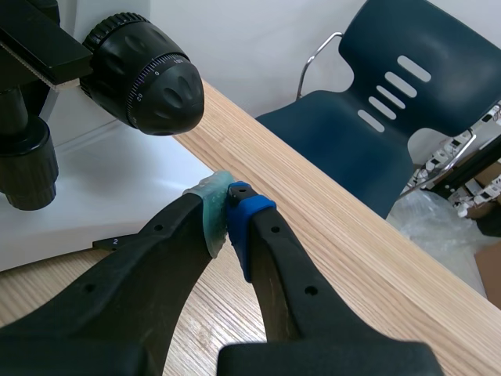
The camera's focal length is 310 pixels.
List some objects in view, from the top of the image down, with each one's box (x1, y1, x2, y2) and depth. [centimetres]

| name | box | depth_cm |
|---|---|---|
| dark blue chair | [257, 0, 501, 218] | 88.5 |
| white microscope | [0, 0, 211, 270] | 16.6 |
| clear plastic bag | [387, 190, 499, 296] | 147.2 |

